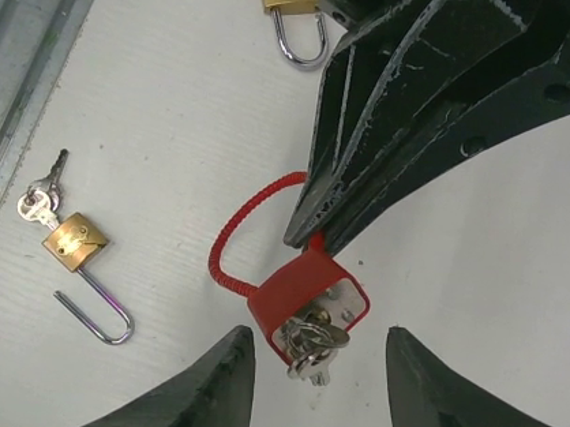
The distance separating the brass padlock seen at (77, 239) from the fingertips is 9 in.
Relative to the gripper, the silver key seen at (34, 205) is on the left.
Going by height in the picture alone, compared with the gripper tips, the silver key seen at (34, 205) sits higher.
